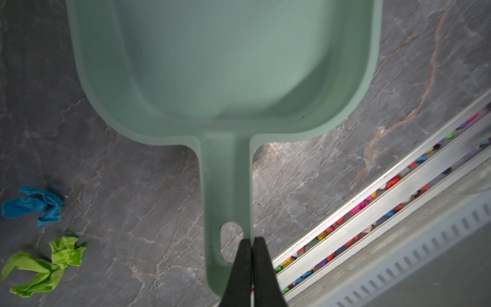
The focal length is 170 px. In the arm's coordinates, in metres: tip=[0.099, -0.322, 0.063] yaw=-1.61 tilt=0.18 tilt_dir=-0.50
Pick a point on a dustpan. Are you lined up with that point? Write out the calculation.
Dustpan: pixel (225, 66)
Spot straight below the gripper: (241, 194)
Offset right in the image ≈ -0.010 m
Offset up in the image ≈ 0.092 m
Image right, in the arm's axes = (cos(yaw), sin(yaw)) = (cos(-1.61), sin(-1.61)) = (-0.039, -0.999)
Image up, in the arm's axes = (-sin(yaw), cos(yaw)) = (0.999, -0.039)
Move = offset right * image right + offset up * image up = -0.010 * (-0.039, -0.999) + 0.092 * (0.999, -0.039) = (0.092, 0.006) m
Goal = tip + move = (0.099, -0.322) + (0.092, 0.006) = (0.191, -0.316) m
Length of the move = sqrt(0.092^2 + 0.006^2) = 0.092 m
Lined up (within 0.02 m)? 0.092 >= 0.02, so no
